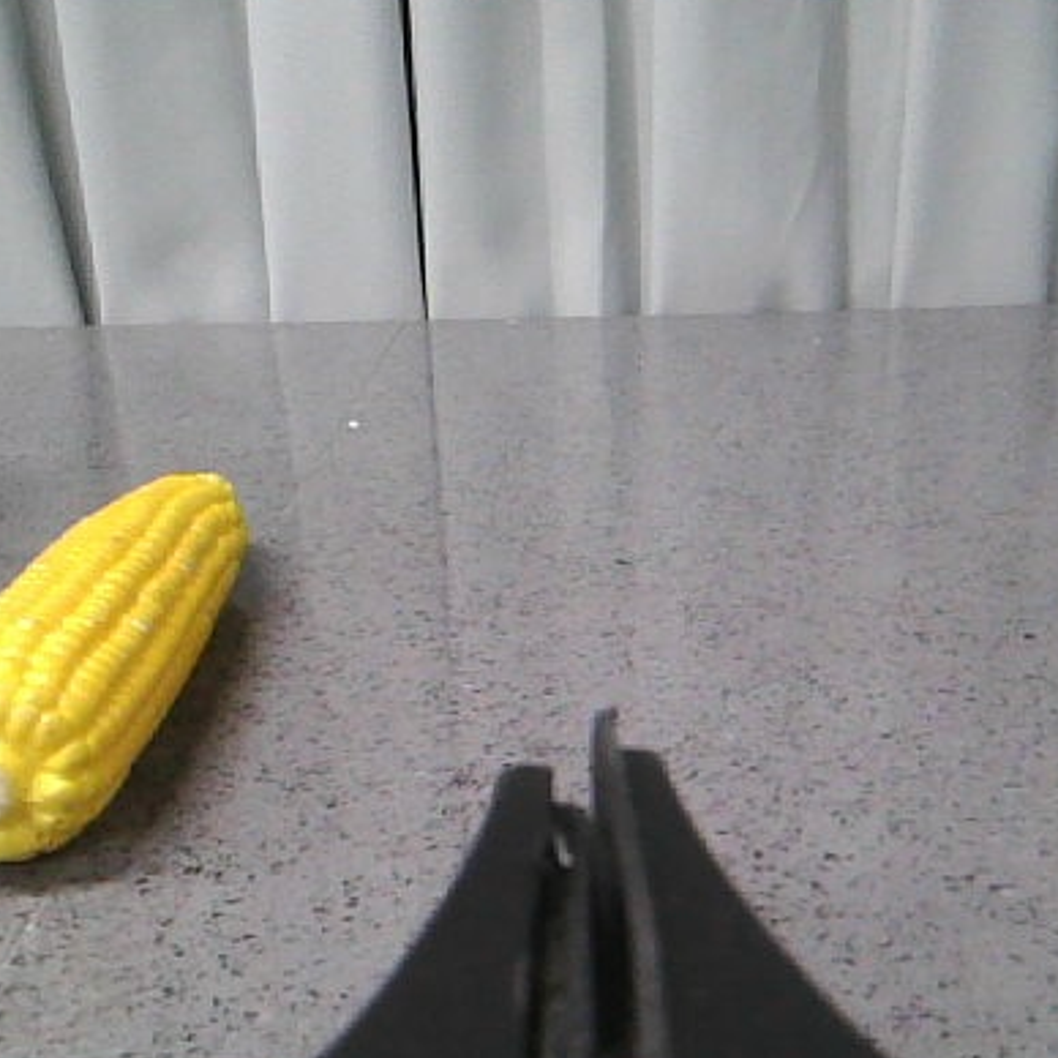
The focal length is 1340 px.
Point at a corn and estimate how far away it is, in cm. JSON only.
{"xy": [17, 732], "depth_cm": 27.5}
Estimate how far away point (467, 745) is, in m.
0.335
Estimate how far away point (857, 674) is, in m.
0.364
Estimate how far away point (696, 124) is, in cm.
73.0
